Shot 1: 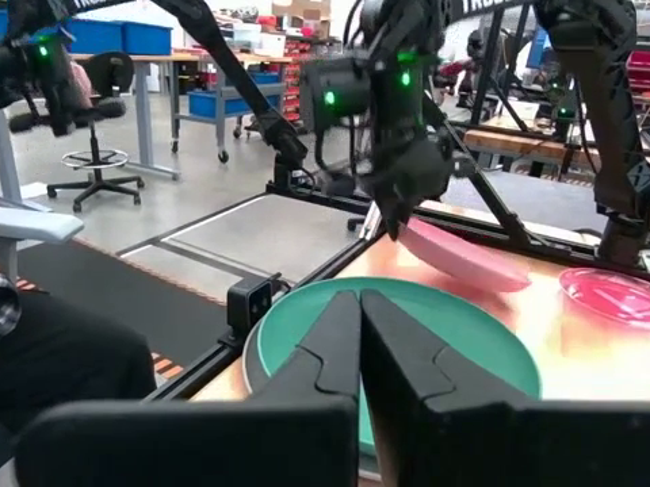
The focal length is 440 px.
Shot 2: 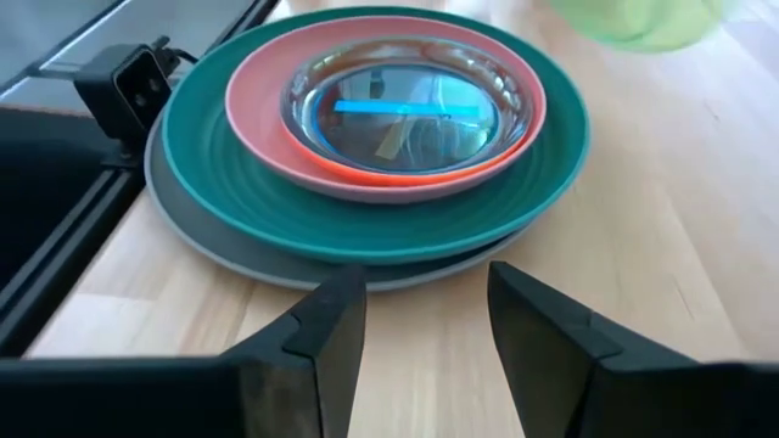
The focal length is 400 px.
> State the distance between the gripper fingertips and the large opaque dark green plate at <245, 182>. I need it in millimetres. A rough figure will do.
Around 156 millimetres to the large opaque dark green plate at <245, 182>.
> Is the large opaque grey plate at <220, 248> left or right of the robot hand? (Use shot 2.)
left
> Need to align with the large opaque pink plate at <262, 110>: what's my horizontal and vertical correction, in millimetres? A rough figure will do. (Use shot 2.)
The offset is 88 millimetres to the left and 34 millimetres up.
